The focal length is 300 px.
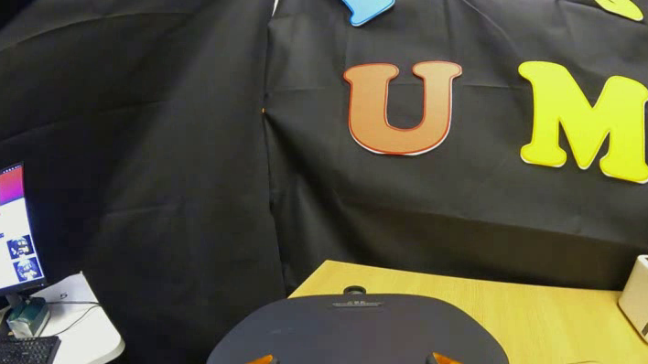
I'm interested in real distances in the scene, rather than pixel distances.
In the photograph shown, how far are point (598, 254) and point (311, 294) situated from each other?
71.5 centimetres

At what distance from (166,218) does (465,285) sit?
0.83m

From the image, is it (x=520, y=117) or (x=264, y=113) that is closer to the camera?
(x=520, y=117)

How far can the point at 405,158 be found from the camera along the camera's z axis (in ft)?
2.29

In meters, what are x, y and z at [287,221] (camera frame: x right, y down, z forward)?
(-0.113, 0.137, 0.894)

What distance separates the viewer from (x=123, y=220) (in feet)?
2.24

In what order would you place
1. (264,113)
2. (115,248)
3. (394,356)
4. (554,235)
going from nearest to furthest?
(394,356)
(554,235)
(115,248)
(264,113)

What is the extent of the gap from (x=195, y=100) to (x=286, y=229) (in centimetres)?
53.6

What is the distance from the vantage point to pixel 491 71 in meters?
0.56

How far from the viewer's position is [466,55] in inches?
23.10

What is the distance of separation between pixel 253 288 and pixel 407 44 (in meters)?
0.97

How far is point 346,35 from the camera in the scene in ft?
2.50

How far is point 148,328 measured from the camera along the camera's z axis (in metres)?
0.71

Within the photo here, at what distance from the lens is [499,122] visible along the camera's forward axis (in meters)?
0.56

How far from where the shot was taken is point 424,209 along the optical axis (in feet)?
2.18

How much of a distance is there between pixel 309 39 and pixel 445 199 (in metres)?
0.67

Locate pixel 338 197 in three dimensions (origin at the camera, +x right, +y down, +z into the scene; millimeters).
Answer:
(38, 46, 780)

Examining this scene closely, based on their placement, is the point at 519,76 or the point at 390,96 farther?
the point at 390,96

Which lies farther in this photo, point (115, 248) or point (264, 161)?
point (264, 161)

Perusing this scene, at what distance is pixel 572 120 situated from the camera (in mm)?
448

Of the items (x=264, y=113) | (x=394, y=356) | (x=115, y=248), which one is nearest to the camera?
(x=394, y=356)

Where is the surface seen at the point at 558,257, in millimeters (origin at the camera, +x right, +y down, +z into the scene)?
(553, 171, 505)

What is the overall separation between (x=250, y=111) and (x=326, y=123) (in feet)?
0.83
